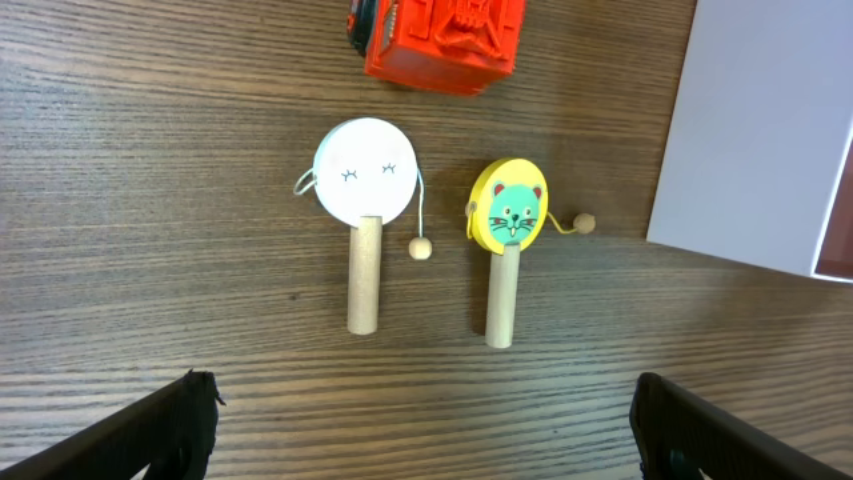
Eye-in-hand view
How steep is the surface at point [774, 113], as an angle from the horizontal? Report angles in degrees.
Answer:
About 87 deg
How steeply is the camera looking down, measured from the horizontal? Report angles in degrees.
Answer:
About 70 deg
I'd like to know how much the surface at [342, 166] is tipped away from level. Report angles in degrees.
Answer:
About 7 deg
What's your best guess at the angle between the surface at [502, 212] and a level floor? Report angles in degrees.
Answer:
About 16 deg
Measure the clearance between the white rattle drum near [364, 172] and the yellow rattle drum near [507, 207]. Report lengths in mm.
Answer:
About 19 mm
